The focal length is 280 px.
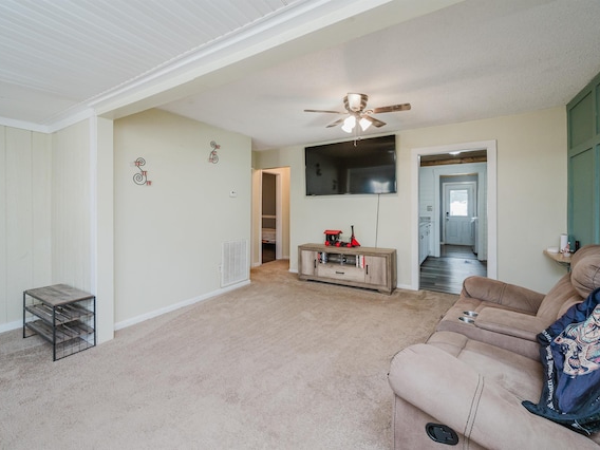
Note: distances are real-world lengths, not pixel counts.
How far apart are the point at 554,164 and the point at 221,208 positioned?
14.0 feet

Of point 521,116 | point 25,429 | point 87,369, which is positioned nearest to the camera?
point 25,429

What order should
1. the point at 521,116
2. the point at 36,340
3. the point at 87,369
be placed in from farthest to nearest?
1. the point at 521,116
2. the point at 36,340
3. the point at 87,369

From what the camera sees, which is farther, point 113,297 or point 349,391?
point 113,297

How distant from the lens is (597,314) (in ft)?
4.08

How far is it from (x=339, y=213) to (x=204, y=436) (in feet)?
12.5

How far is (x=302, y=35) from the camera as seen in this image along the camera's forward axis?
141cm

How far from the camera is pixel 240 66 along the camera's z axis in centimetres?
172

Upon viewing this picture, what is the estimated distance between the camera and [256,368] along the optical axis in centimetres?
216

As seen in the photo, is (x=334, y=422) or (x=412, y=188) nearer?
(x=334, y=422)

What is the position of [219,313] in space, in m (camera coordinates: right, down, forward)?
(-0.95, 1.04, 3.30)

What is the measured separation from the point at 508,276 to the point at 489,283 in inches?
68.5

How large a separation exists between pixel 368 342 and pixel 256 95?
2630 mm

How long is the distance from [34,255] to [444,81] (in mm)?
4551

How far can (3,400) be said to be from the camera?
70.5 inches

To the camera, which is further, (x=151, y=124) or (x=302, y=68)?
(x=151, y=124)

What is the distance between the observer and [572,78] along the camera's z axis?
2.59m

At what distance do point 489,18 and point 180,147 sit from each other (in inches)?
124

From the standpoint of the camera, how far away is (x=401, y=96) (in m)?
2.92

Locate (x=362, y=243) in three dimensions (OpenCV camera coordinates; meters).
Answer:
(1.04, 0.31, 4.68)

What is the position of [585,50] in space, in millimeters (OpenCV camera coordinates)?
(2115, -1295, 2105)

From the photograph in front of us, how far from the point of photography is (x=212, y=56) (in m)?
1.75

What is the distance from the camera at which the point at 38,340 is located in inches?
103
